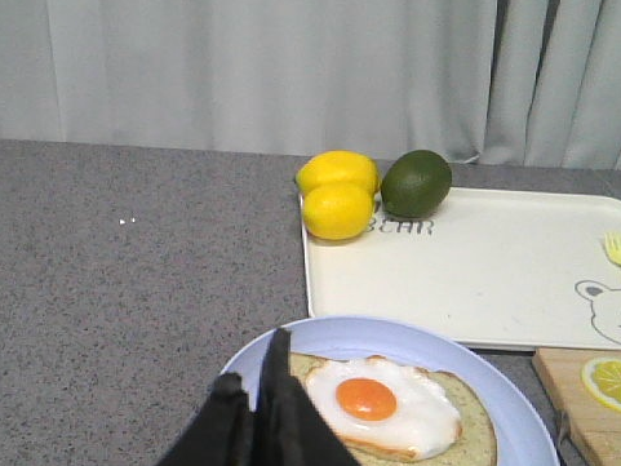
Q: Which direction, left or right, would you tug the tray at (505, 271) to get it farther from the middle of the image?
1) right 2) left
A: 1
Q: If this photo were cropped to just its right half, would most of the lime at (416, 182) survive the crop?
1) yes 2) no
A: 1
